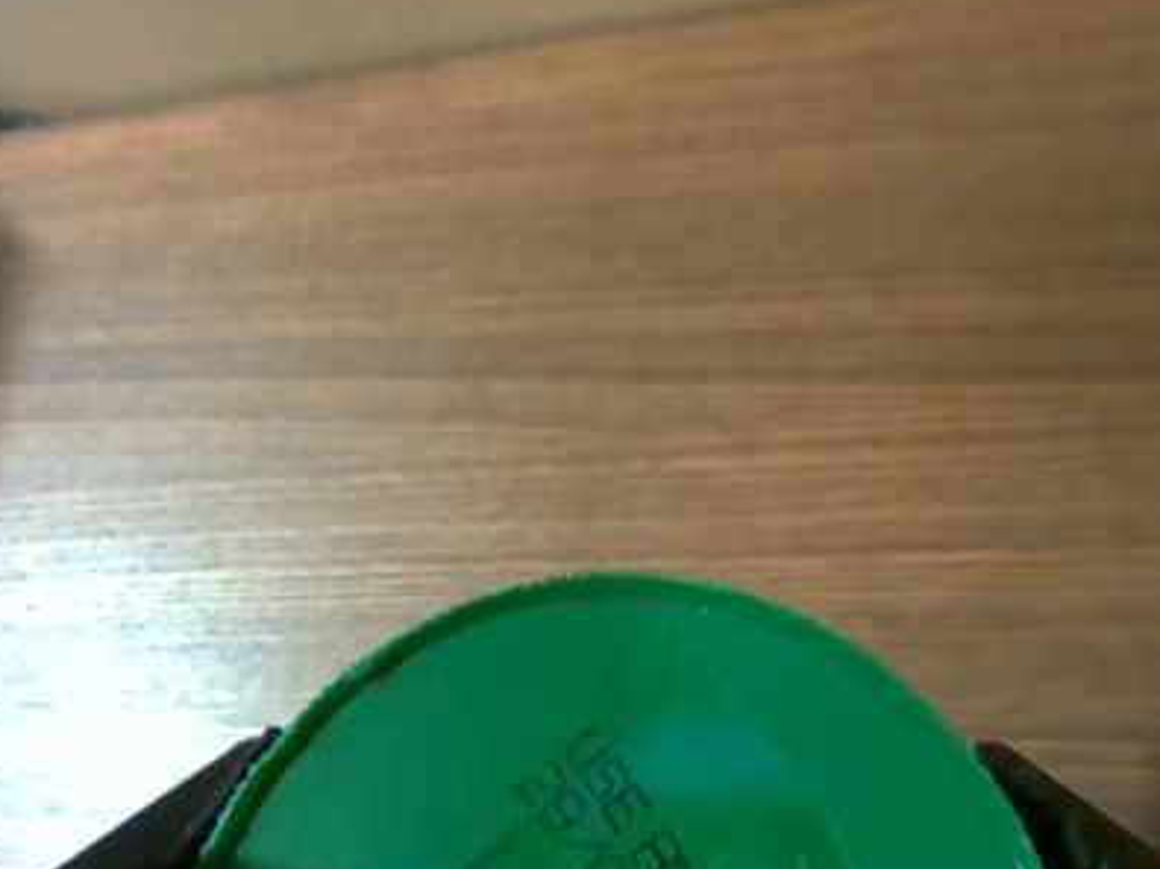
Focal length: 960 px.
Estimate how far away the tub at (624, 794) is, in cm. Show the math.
Physical size ≈ 5.6 cm
Edges: (254, 773), (988, 773)
Size in the image = 988 − 254 = 734 px
Distance = focal length × physical size ÷ size in the image = 960 × 5.6 ÷ 734 = 7.3 cm
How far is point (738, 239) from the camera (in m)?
0.274
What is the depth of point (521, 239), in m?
0.288
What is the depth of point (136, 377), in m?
0.298
